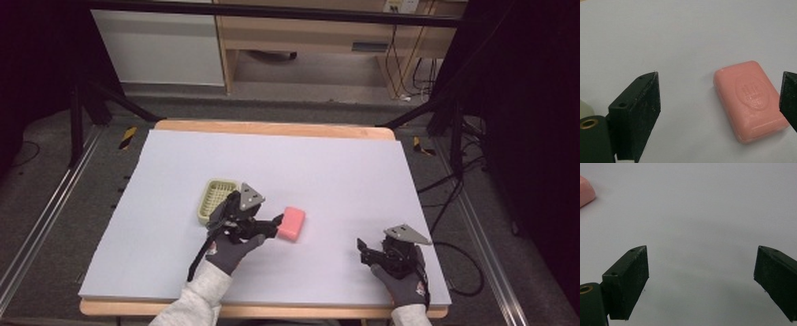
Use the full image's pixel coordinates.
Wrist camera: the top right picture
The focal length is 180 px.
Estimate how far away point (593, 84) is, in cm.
21.2
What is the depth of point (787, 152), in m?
0.17
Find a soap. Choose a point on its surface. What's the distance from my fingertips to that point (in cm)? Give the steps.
Where the fingertips would meet: pixel (716, 84), depth ≈ 11.4 cm
Soap: pixel (749, 99), depth ≈ 16.8 cm
Ahead = object depth - fingertip depth = 16.8 - 11.4 = 5.4 cm
Right of the fingertips ≈ 3.6 cm
Down from the fingertips ≈ 1.8 cm
Straight-line distance = sqrt(ahead^2 + right^2 + down^2) = sqrt(5.4^2 + 3.6^2 + 1.8^2) = 6.7 cm
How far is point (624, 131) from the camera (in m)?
0.07
